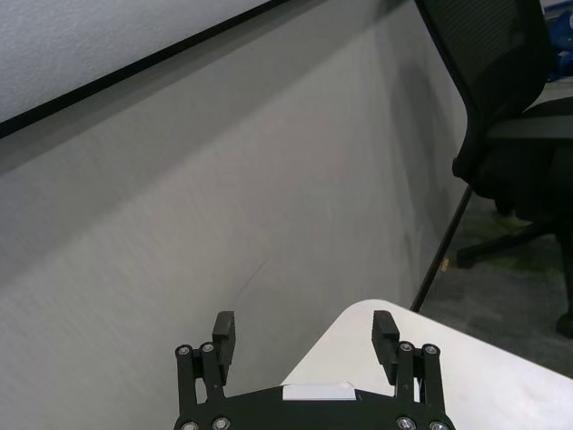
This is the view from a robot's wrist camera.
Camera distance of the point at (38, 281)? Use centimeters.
Approximately 48 cm.

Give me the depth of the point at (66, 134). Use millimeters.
Approximately 447 mm.

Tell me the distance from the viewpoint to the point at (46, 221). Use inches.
Approximately 19 in.

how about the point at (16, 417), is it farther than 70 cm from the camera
No.

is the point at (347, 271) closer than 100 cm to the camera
Yes.

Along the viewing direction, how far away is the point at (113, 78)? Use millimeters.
Approximately 416 mm.

